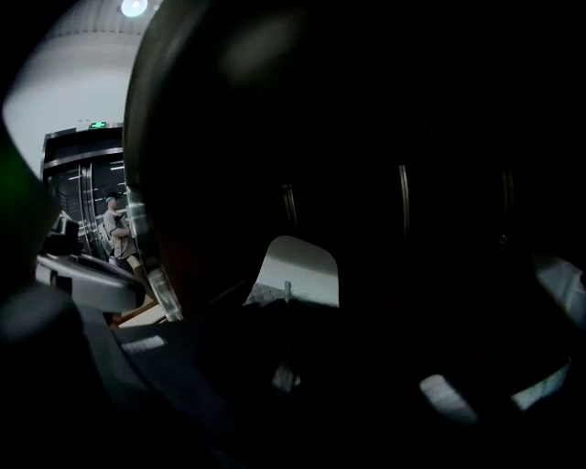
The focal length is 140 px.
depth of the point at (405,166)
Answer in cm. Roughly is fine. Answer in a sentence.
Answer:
The point at (405,166) appears at a camera distance of 27 centimetres.
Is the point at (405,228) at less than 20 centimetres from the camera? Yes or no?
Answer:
No.
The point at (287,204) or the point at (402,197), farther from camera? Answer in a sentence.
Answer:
When the point at (287,204) and the point at (402,197) are compared by camera distance, the farther is the point at (287,204).
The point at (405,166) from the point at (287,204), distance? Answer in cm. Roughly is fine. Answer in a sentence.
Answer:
From the point at (405,166) to the point at (287,204) it is 38 centimetres.
